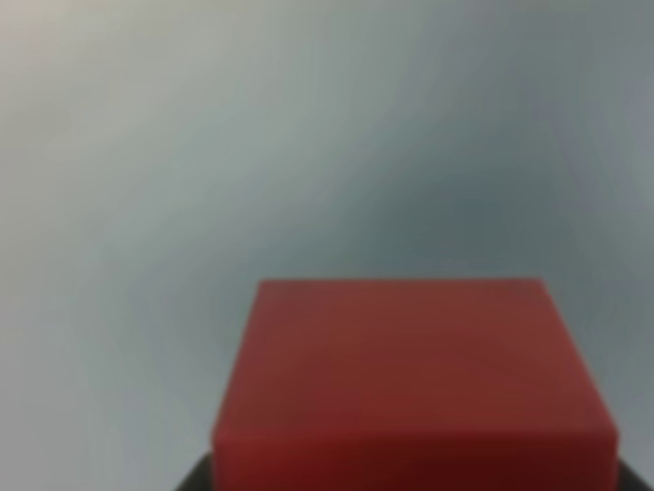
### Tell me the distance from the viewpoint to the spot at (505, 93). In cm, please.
21.9

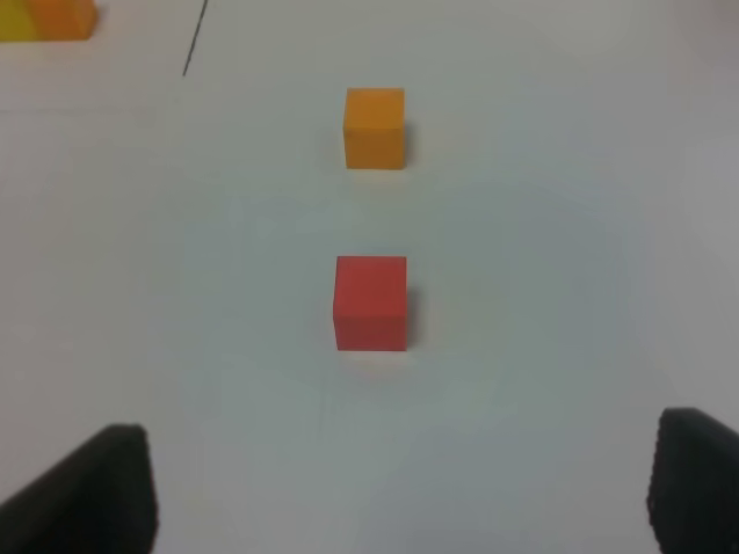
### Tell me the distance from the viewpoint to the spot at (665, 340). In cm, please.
41.6

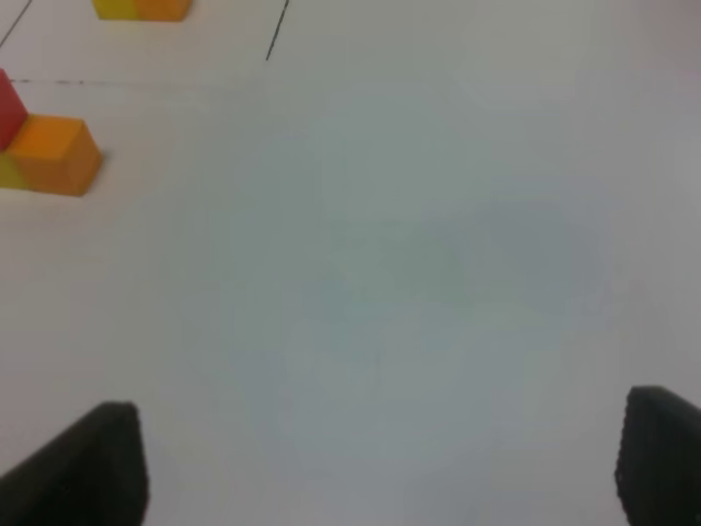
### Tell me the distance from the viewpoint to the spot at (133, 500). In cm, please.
11.4

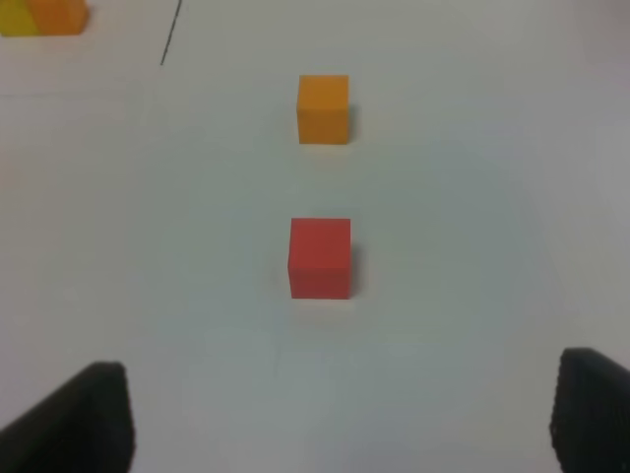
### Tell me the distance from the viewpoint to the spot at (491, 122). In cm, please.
51.8

